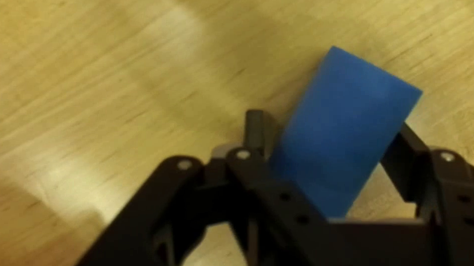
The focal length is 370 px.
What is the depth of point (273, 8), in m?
0.154
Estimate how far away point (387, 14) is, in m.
0.156
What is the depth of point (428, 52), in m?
0.161
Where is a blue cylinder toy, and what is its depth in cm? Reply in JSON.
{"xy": [346, 130], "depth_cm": 13.6}
